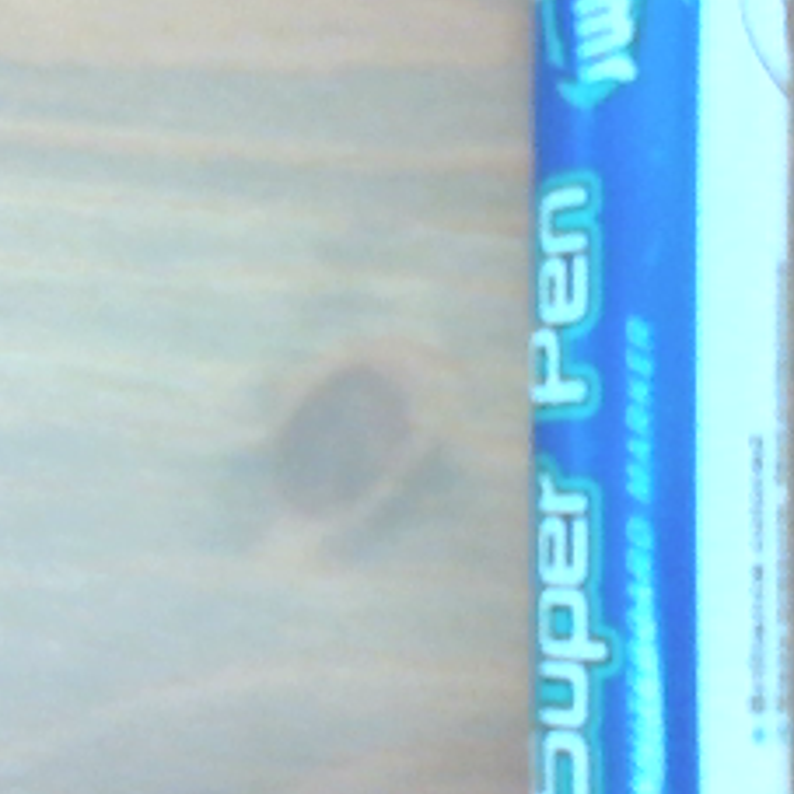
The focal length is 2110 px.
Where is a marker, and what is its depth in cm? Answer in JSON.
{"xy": [659, 456], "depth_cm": 13.4}
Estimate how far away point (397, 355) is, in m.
0.152
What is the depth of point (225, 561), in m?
0.152
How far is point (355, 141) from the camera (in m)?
0.152
